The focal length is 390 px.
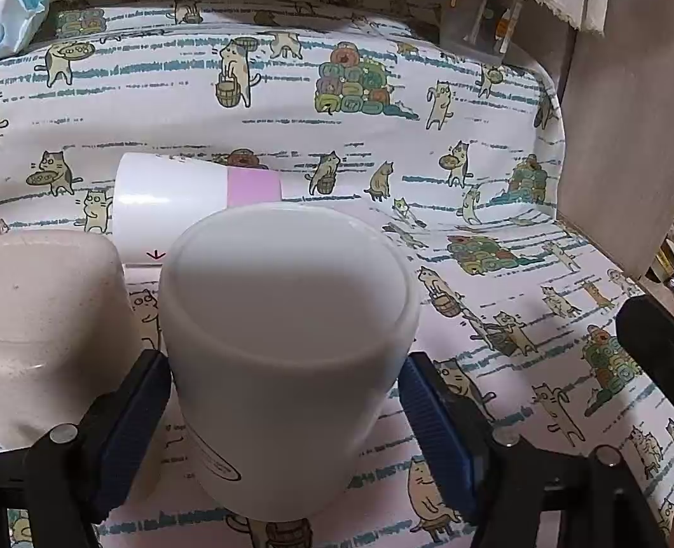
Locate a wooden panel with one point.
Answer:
(646, 83)

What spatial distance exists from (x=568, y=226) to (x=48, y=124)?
55.4cm

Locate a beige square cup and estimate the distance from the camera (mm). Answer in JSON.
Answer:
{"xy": [29, 325], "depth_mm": 82}

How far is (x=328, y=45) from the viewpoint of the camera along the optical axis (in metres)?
0.278

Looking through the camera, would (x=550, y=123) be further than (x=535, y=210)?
No

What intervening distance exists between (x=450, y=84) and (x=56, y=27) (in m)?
0.386

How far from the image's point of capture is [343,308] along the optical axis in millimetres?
100

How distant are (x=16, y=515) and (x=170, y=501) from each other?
0.079 meters

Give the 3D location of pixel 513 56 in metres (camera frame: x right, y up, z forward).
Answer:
(0.234, 0.266, 0.404)

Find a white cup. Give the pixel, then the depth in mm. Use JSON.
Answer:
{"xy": [283, 338], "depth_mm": 89}

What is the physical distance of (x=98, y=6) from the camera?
264 millimetres

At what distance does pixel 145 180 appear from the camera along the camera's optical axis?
213 millimetres

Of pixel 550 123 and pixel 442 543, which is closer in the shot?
pixel 442 543

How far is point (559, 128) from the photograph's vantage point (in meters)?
0.415

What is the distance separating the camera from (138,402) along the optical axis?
84mm

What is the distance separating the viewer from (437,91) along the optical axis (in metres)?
0.338

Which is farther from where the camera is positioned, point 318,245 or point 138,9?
point 138,9

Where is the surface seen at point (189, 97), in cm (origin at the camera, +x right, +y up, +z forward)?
(-10.4, 12.9, 24.9)

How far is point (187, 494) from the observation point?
148 millimetres

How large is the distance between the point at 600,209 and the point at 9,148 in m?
0.608
